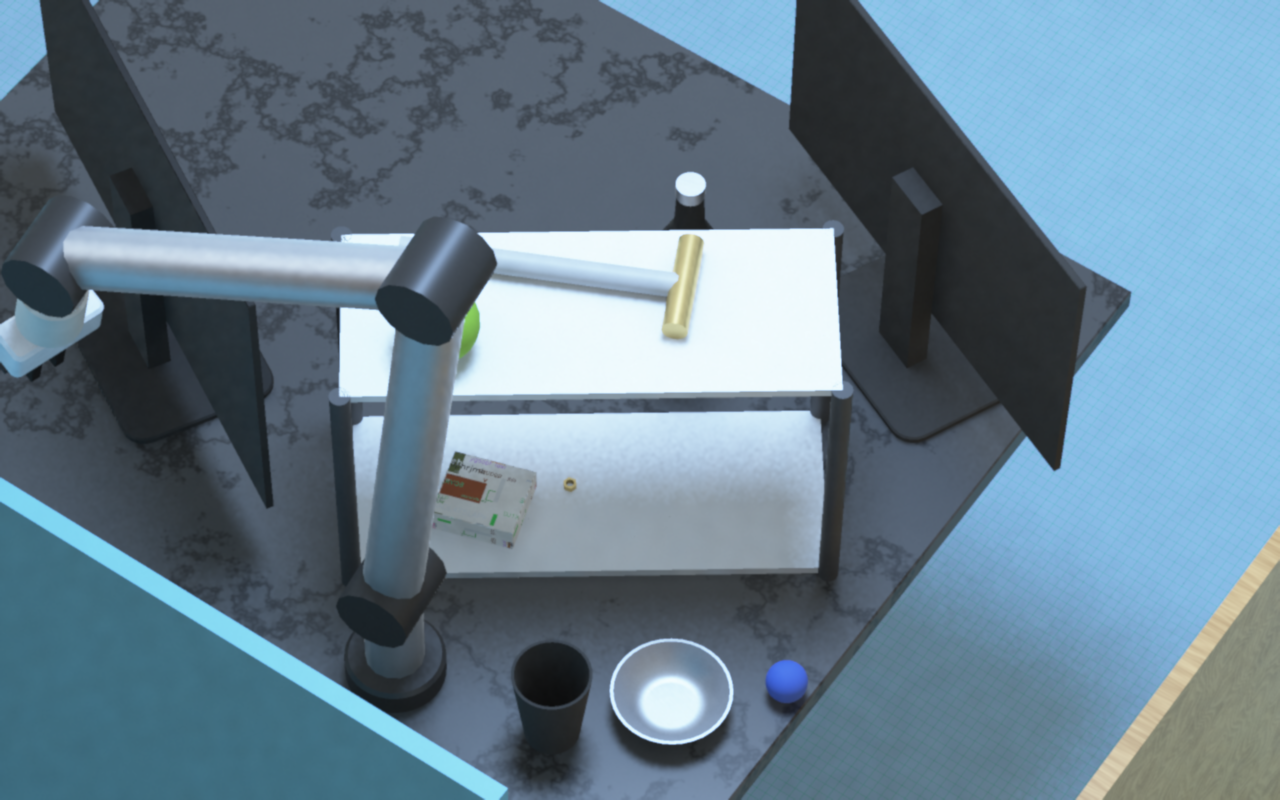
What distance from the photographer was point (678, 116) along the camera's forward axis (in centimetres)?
541.0

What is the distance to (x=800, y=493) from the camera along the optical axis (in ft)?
16.792

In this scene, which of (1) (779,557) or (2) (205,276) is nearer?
(2) (205,276)

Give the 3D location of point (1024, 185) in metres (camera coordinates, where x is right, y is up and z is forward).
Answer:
(0.488, 0.272, 6.277)

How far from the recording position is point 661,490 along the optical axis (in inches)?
201.52

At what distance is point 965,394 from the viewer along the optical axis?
5192 mm

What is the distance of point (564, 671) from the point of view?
16.174 ft

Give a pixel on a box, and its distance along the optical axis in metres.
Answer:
(484, 499), 5.074 metres

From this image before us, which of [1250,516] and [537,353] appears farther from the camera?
[1250,516]

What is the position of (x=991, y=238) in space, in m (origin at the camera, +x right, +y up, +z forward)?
(0.350, 0.161, 4.924)

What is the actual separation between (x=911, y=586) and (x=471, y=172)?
89.6 centimetres

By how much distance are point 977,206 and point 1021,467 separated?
1.152 metres

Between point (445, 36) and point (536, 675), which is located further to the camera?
point (445, 36)

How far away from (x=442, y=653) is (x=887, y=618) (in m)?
1.055

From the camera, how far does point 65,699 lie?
4.664m

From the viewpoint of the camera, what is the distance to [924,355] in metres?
5.209

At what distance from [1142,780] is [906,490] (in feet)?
1.681

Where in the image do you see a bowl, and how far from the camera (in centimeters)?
(671,691), 498.8 centimeters

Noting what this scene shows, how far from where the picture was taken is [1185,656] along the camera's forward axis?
4.726 meters
